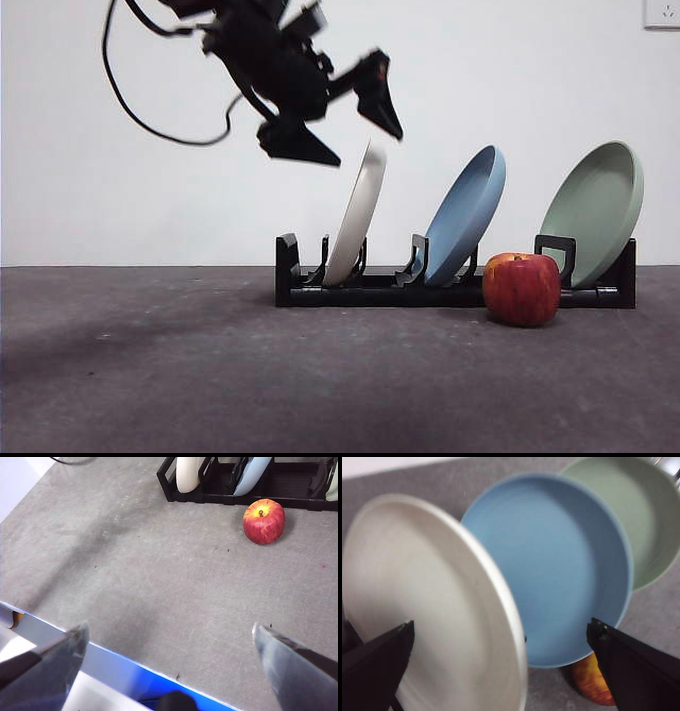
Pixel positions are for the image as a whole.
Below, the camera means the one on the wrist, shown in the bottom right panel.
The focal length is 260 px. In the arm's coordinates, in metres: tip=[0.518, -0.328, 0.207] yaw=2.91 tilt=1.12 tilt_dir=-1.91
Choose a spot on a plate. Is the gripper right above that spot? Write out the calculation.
Plate: at (430, 604)
Going straight down, the gripper lands at: (479, 682)
Gap right in the image: about -0.046 m
Gap up in the image: about 0.058 m
Image right, in the arm's axes = (cos(yaw), sin(yaw)) = (cos(2.91), sin(2.91)) = (-0.973, 0.230)
Image up, in the arm's axes = (-sin(yaw), cos(yaw)) = (-0.230, -0.973)
Move = gap right * image right + gap up * image up = -0.046 * (-0.973, 0.230) + 0.058 * (-0.230, -0.973) = (0.031, -0.067) m
Target = tip + move = (0.518, -0.328) + (0.031, -0.067) = (0.549, -0.395) m
Distance to move = sqrt(0.031^2 + (-0.067)^2) = 0.074 m
Lined up (within 0.02 m)? 0.074 >= 0.02, so no
